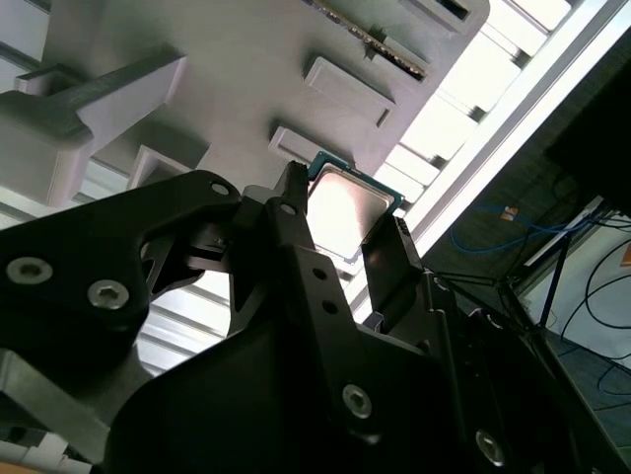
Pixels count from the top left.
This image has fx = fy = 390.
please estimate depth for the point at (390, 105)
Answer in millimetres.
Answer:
240 millimetres
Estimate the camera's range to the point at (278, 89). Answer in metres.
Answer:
0.244 metres
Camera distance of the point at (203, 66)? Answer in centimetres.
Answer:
23.7 centimetres
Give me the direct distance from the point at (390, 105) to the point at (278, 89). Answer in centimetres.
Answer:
7.1 centimetres
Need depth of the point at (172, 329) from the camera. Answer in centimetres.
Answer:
36.7 centimetres
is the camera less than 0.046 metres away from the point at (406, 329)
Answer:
No
